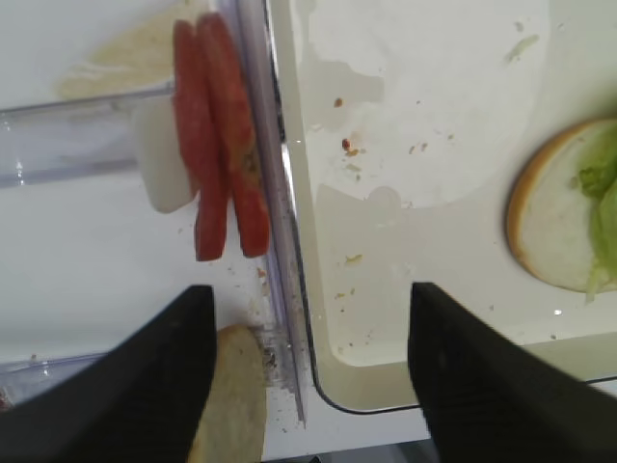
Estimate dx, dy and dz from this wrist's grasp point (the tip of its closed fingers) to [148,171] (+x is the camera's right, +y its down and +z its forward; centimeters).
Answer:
(-5.6, -4.1, 4.2)

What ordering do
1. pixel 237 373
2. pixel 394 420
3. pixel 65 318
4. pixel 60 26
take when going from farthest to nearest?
pixel 394 420 → pixel 65 318 → pixel 237 373 → pixel 60 26

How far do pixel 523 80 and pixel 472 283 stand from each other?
10.6cm

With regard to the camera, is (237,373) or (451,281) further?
(451,281)

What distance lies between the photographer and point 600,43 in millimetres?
208

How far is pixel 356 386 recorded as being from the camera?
0.266m

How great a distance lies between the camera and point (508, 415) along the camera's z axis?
6.6 cm

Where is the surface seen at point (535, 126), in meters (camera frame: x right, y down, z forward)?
(0.105, -0.038, 0.221)

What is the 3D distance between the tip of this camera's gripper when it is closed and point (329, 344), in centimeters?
15.3

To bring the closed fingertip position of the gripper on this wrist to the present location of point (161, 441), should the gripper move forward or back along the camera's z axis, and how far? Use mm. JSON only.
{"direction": "back", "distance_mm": 47}

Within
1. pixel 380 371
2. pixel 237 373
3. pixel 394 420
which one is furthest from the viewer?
pixel 394 420

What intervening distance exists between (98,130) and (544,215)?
20.9 centimetres

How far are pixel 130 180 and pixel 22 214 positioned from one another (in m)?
0.055

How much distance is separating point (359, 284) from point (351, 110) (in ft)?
0.305

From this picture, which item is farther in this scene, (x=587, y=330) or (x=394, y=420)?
(x=394, y=420)

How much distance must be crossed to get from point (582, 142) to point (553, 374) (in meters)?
0.167

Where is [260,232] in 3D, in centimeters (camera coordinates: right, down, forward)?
(-1.8, 0.9, 17.5)

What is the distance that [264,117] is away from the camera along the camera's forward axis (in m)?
0.212

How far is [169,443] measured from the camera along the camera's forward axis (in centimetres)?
7.8

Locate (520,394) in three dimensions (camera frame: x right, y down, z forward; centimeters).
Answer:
(3.1, 2.7, 6.9)

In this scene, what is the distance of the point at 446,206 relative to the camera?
0.774 feet

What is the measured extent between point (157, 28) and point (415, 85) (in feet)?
0.370

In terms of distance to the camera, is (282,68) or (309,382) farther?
(309,382)

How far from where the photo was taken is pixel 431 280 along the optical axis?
0.830 ft

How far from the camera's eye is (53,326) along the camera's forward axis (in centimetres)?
25.2

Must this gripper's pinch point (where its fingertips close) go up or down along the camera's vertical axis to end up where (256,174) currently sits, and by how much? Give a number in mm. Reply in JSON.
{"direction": "up", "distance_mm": 40}

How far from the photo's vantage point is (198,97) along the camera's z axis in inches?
6.57
